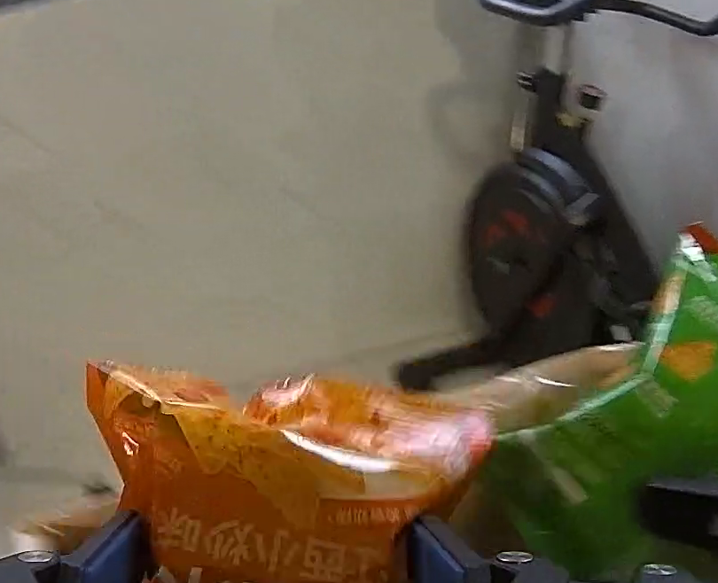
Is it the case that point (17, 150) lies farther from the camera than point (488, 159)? no
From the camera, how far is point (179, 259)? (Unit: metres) 1.4
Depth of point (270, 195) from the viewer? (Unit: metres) 1.5
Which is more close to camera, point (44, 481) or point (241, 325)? point (44, 481)
